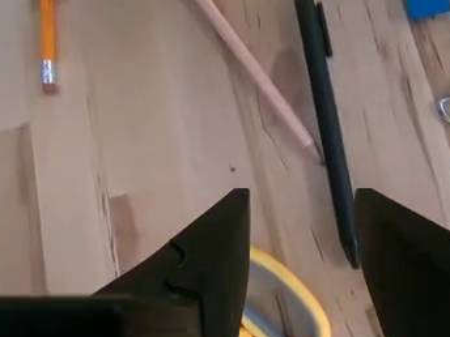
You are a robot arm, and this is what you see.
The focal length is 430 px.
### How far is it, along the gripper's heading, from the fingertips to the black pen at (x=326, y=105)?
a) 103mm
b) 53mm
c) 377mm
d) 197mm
a

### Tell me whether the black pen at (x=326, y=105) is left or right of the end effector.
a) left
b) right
b

